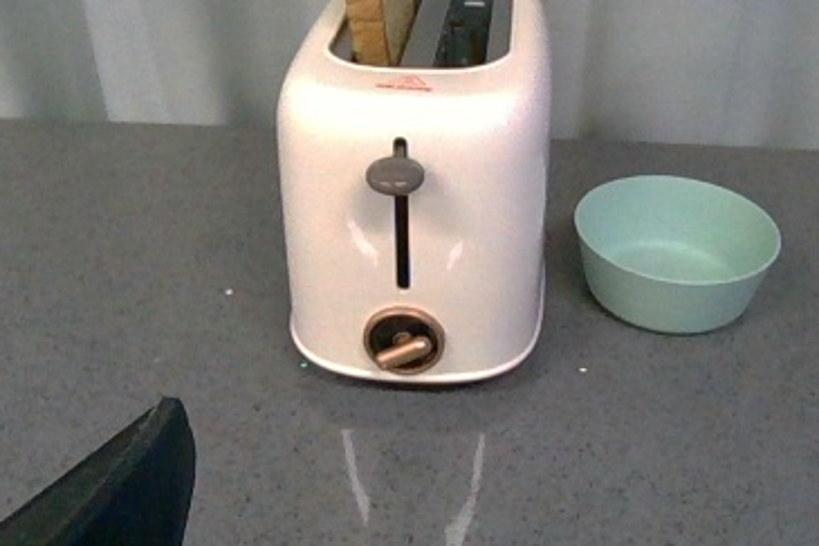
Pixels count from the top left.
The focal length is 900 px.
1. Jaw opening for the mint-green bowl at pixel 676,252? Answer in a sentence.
The real-world width of the mint-green bowl at pixel 676,252 is close to 114mm.
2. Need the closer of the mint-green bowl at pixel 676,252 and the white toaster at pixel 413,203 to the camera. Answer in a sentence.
Checking the mint-green bowl at pixel 676,252 against the white toaster at pixel 413,203, the one with less depth is the white toaster.
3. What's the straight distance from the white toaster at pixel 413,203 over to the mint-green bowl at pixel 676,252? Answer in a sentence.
The estimated distance from the mint-green bowl at pixel 676,252 to the white toaster at pixel 413,203 is 244mm.
